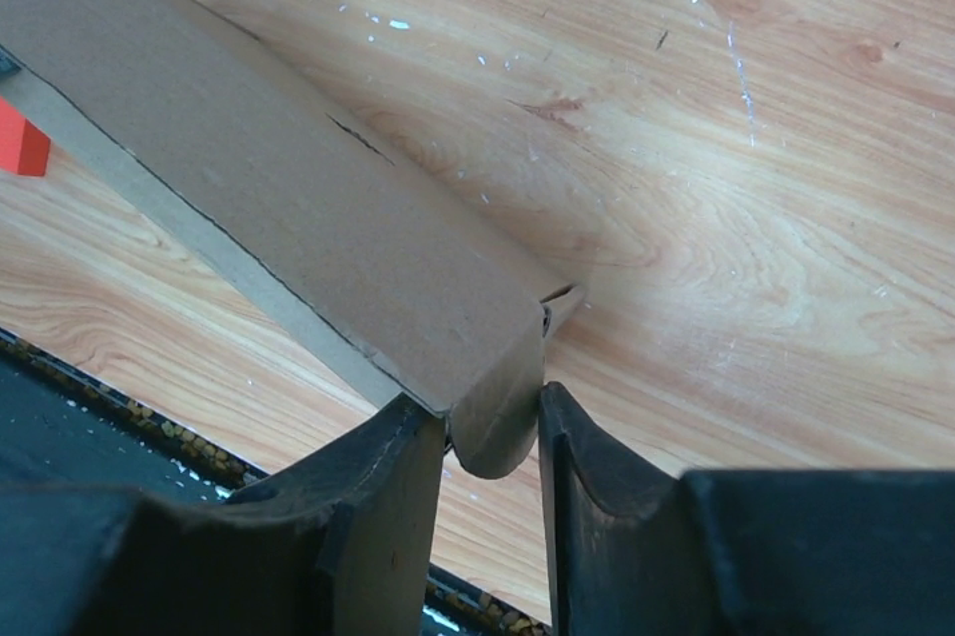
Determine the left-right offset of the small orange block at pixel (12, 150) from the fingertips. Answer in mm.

left by 229

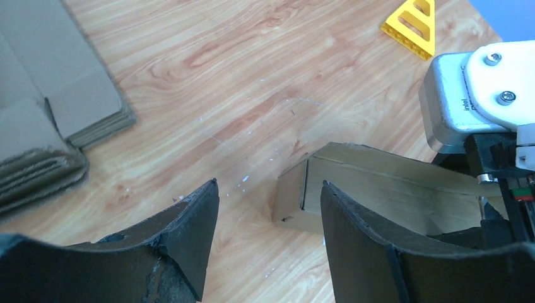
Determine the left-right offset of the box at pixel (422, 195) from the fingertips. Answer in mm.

right by 133

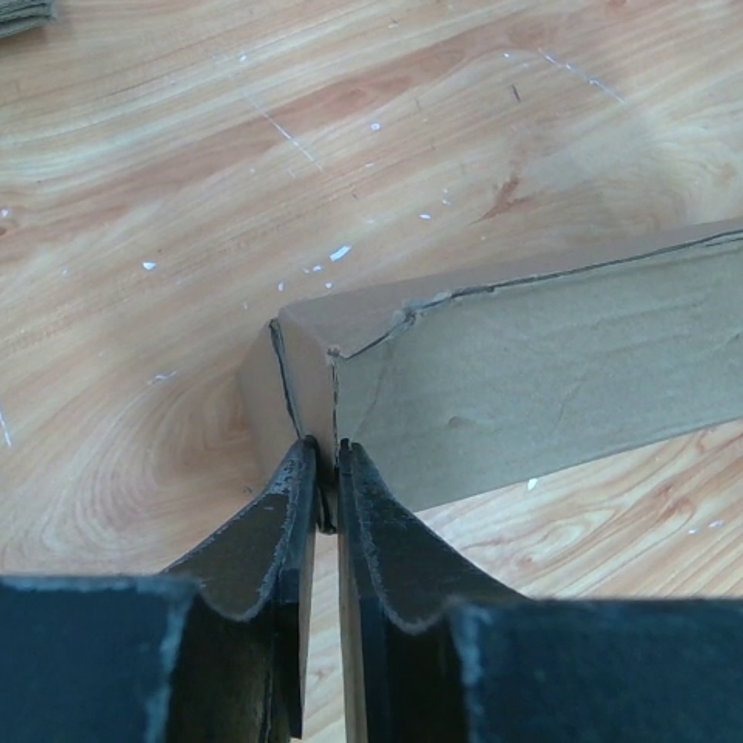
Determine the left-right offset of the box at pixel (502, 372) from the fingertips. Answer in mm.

right by 42

